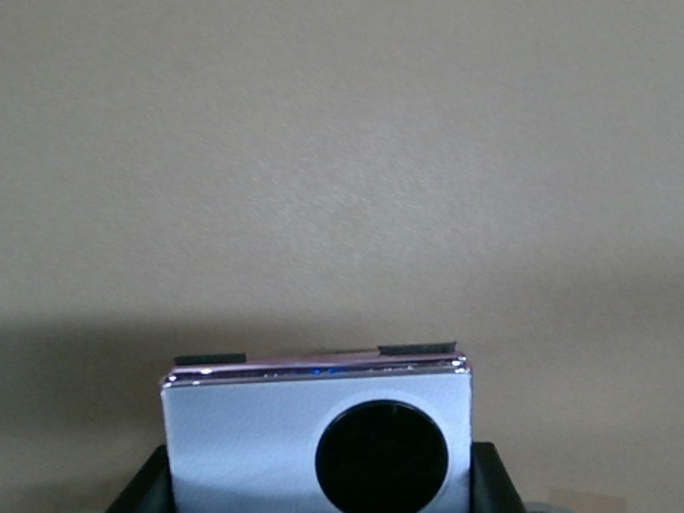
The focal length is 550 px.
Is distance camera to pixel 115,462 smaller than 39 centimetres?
yes

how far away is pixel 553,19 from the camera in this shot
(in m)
about 0.191 metres

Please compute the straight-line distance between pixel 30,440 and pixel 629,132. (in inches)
about 8.6 inches

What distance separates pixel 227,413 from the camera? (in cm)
about 13.5 centimetres

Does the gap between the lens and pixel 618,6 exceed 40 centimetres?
no

